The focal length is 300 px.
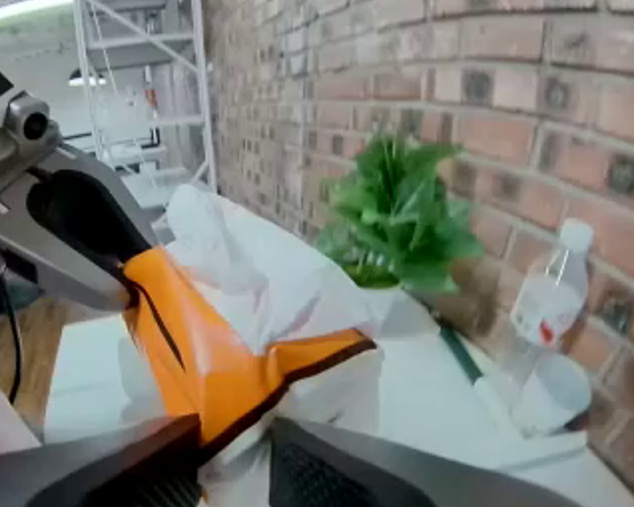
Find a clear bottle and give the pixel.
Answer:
[547, 300]

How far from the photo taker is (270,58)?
32.05 inches

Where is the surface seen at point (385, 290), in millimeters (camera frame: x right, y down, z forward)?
(88, 46, 388)

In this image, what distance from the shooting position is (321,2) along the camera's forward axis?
562 mm

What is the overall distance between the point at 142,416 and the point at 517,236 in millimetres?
515

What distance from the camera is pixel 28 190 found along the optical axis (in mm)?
121

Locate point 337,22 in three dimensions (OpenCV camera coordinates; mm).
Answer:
(63, -466, 546)

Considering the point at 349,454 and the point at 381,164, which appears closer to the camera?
the point at 349,454

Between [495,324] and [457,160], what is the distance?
23.5 cm

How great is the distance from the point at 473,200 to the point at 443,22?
25.3cm

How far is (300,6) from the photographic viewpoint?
0.626m

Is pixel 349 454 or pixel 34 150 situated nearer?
pixel 349 454

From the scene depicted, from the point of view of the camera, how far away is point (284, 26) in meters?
0.704

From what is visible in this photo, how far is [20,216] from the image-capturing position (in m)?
0.112

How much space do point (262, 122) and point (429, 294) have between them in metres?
0.771

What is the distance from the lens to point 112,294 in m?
0.135

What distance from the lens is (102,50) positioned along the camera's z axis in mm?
1130

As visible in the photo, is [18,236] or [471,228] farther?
[471,228]
